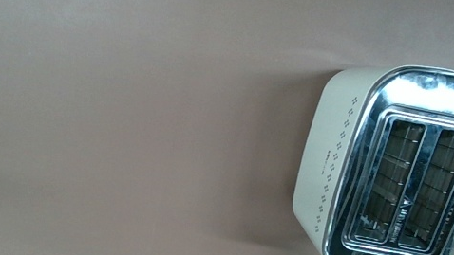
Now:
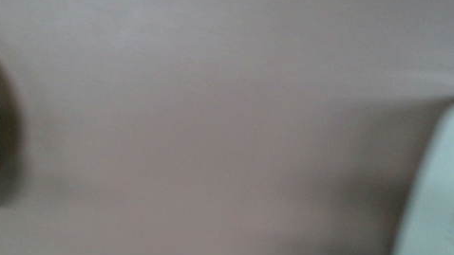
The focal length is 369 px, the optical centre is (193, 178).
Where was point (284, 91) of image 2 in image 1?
[204, 64]
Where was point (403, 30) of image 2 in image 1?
[294, 17]
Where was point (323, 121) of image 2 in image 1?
[235, 89]
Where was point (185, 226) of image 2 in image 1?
[124, 179]
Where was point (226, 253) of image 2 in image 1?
[160, 202]
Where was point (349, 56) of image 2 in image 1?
[254, 36]
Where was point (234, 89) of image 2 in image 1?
[163, 61]
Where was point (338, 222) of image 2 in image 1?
[250, 172]
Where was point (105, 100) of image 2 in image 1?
[52, 68]
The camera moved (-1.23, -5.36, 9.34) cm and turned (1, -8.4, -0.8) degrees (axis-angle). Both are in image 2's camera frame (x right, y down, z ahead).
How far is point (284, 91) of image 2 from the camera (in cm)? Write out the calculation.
Same point in image 1: (204, 64)
Lens distortion: small
Corrected for the turn = (204, 64) rotated by (-1, 8.4, 0.8) degrees = (260, 70)
Parallax in x = 260 - 284 = -24 px
Pixels from centre = 260 - 193 = 67 px
Depth = (focal length * move right - pixels from centre * move ahead) / parallax = (369 * (-1.23) - 67 * 9.34) / (-24) = (-453.87 - 625.78) / (-24) = -1079.65 / (-24) = 45.0 cm
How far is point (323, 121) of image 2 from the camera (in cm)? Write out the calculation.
Same point in image 1: (235, 89)
Lens distortion: small
Corrected for the turn = (235, 89) rotated by (-1, 8.4, 0.8) degrees = (292, 94)
Parallax in x = 292 - 323 = -31 px
Pixels from centre = 292 - 193 = 99 px
Depth = (focal length * move right - pixels from centre * move ahead) / parallax = (369 * (-1.23) - 99 * 9.34) / (-31) = (-453.87 - 924.66) / (-31) = -1378.53 / (-31) = 44.5 cm
